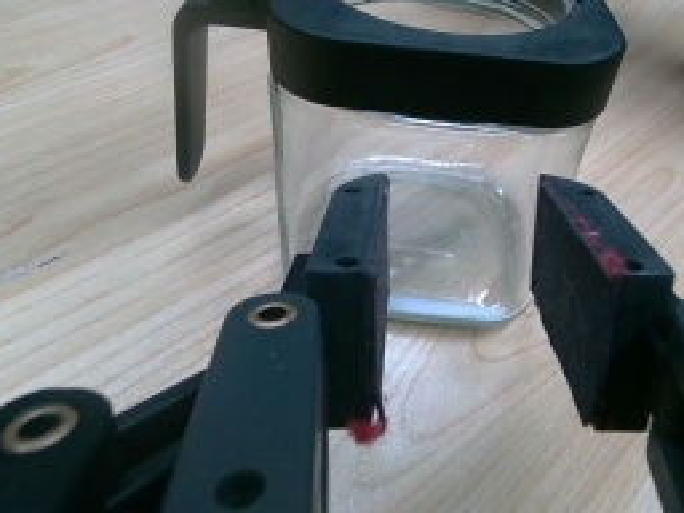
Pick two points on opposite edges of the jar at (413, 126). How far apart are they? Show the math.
True span ≈ 6.5 cm
Opposite edges: (273, 110), (584, 147)
Span in pixels = √((584 − 273)² + (147 − 110)²) = 313 px
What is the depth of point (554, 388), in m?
0.147
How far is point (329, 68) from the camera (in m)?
0.108
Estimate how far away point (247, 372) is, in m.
0.060
